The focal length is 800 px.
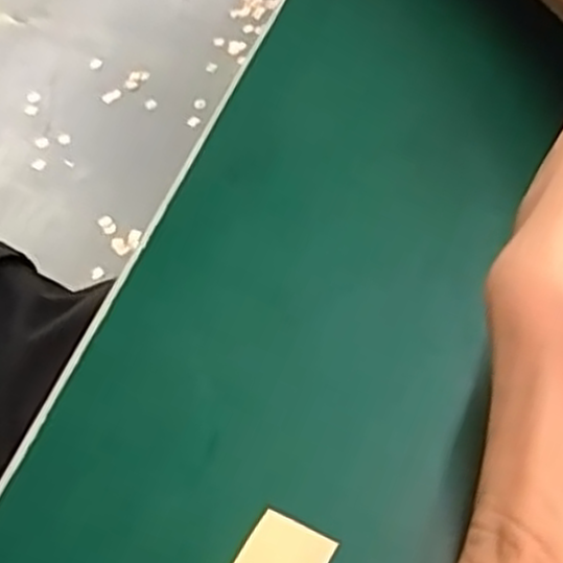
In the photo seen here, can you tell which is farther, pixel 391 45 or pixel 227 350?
pixel 391 45

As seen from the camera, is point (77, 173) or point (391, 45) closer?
point (391, 45)

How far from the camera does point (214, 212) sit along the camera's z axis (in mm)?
198

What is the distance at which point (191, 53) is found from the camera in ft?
4.50

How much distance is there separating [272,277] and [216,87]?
1176 mm

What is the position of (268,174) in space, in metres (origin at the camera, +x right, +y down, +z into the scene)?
(-0.002, -0.025, 0.201)

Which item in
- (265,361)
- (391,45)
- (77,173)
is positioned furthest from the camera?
(77,173)

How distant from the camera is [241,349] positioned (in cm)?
17.3

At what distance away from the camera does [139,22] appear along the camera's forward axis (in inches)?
56.54

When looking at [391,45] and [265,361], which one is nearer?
[265,361]

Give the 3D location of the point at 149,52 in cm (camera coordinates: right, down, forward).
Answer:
(-19.7, -35.8, 137.0)

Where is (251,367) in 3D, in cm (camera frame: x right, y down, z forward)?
(-0.6, 1.8, 16.9)

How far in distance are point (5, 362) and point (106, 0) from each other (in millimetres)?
1253

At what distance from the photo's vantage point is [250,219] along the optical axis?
0.19m

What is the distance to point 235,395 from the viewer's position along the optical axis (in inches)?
6.56

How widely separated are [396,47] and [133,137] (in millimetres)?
1105

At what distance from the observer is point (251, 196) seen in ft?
0.65

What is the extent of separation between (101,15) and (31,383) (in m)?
1.17

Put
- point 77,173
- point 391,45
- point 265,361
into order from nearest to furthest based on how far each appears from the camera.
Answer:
point 265,361 < point 391,45 < point 77,173

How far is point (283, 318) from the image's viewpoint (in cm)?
17.7

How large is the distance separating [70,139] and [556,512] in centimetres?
126.9

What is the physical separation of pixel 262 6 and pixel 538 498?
138.8cm

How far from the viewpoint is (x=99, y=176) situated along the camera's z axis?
1250 mm
